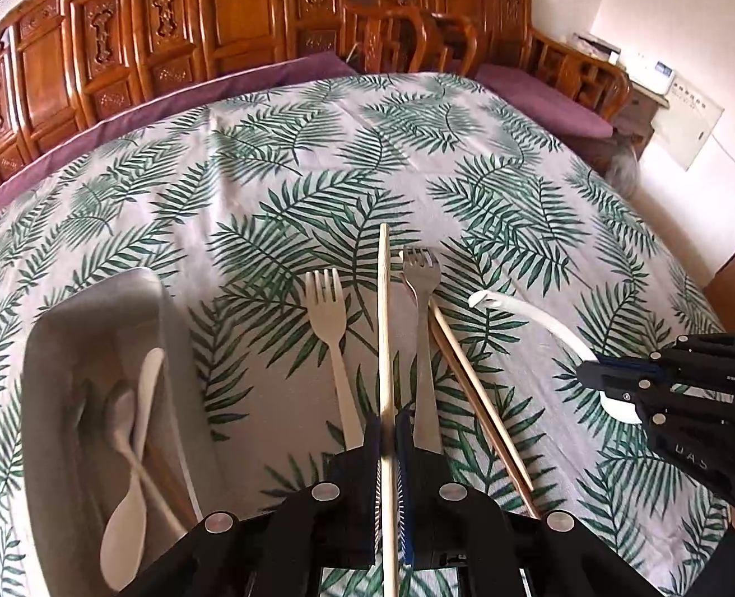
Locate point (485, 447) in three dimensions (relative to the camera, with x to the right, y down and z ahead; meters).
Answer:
(0.070, 0.088, 0.183)

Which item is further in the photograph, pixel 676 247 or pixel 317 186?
pixel 676 247

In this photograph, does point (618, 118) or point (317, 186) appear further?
point (618, 118)

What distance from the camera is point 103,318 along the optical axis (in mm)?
191

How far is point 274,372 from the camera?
20.5 cm

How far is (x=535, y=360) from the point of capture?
22.0 centimetres

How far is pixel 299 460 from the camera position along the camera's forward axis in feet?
0.571

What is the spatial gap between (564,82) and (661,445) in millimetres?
1439

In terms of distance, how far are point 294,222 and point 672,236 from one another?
6.103 ft

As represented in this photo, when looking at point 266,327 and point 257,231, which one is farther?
point 257,231

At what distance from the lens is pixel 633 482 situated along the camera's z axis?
0.164 metres

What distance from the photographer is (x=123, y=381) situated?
18.9 centimetres

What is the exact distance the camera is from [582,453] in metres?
0.179

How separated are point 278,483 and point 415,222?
0.229 meters

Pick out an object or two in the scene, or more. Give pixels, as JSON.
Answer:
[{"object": "pale wooden chopstick", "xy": [385, 317]}]

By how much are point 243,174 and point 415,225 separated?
0.186 meters

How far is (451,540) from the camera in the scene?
61mm

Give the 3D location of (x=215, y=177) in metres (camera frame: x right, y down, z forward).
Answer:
(-0.159, -0.129, 0.321)
